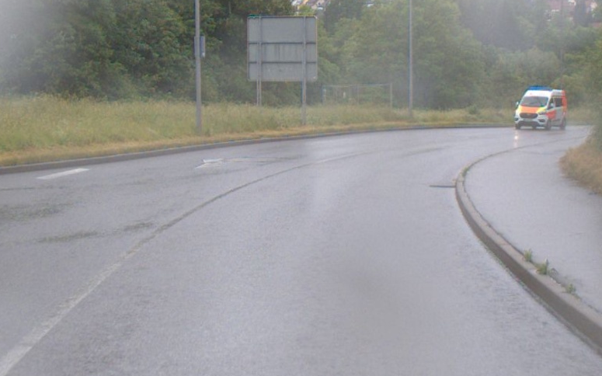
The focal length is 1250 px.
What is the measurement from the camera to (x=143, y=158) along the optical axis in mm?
29605

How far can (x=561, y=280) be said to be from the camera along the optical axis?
418 inches

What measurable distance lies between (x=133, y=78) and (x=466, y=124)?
1869 cm

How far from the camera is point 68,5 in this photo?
203 ft

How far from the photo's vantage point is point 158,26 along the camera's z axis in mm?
67557

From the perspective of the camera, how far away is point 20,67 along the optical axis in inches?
2294

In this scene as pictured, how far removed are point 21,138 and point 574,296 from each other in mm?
18382

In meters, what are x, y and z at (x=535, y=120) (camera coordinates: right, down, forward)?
(13.68, -3.76, 74.26)

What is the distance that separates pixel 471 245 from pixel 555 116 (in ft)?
206

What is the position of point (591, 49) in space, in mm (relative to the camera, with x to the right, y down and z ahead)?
(6824, -3114, 29806)

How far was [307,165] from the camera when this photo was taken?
29.8 meters

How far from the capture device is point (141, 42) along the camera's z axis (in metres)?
66.8

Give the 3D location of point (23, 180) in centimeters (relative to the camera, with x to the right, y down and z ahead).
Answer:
(-479, -11, 2148)

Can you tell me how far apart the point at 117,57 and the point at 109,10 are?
270 centimetres

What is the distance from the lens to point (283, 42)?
51137mm

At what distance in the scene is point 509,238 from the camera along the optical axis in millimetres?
13790
